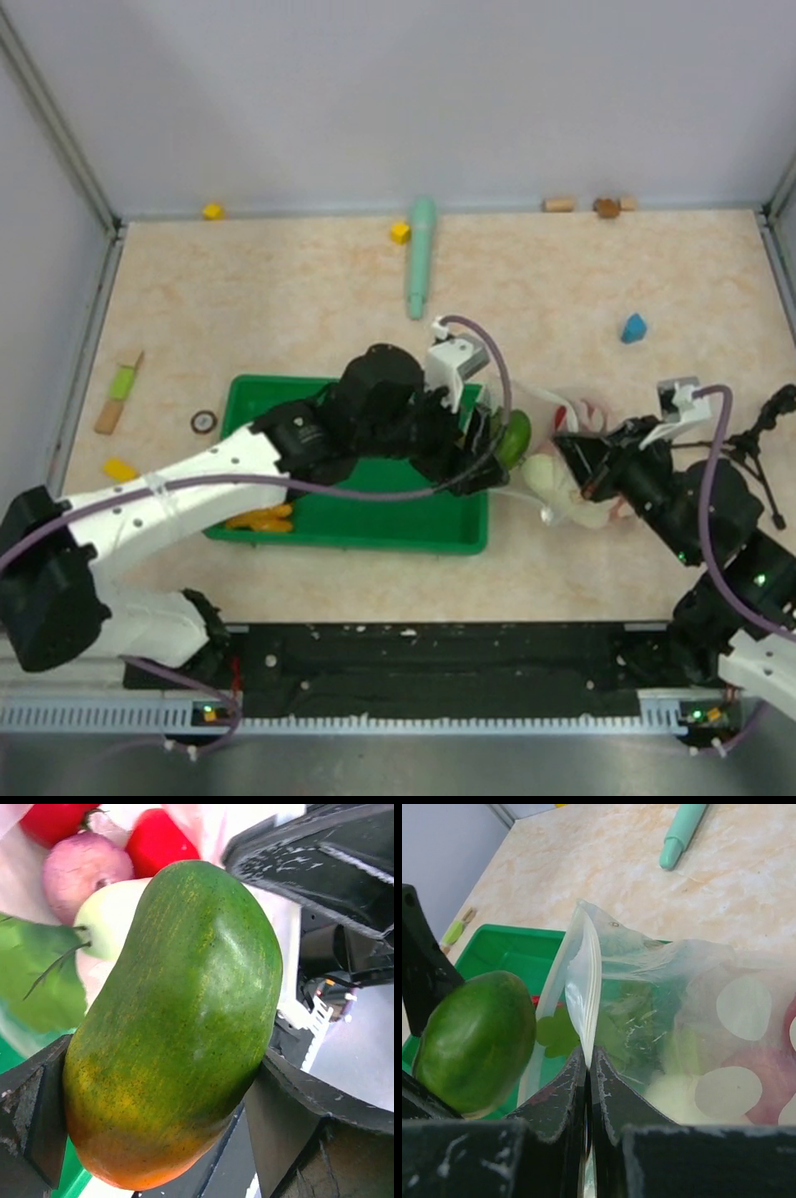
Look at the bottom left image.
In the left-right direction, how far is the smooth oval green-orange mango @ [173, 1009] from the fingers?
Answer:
right: 0.4 centimetres
